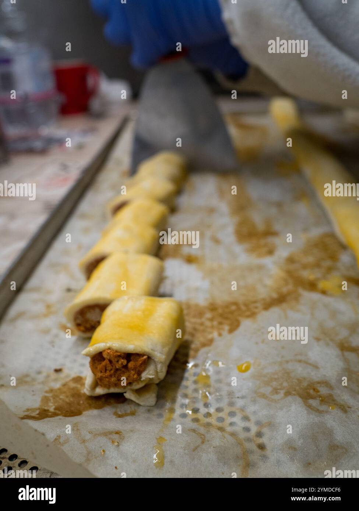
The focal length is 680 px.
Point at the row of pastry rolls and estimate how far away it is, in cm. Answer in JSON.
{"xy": [130, 289], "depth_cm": 45.7}
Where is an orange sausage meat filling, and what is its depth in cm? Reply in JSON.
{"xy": [117, 367], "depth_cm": 40.4}
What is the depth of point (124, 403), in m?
0.413
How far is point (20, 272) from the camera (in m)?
0.519
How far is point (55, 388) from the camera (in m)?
0.424
